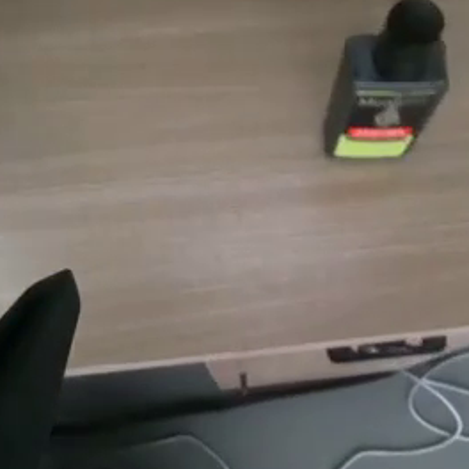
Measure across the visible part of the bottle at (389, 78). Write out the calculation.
Real size ≈ 6.7 cm
Opposite edges: (336, 78), (446, 78)
Size in the image = 446 − 336 = 110 px
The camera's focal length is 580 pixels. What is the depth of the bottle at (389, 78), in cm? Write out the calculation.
Distance = focal length × real size ÷ size in the image = 580 × 6.7 ÷ 110 = 35.3 cm
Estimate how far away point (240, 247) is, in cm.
42.3
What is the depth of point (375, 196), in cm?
43.7
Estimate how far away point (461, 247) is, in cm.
43.5
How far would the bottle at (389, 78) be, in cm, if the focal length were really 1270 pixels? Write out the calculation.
Distance = focal length × real size ÷ size in the image = 1270 × 6.7 ÷ 110 = 77.4 cm
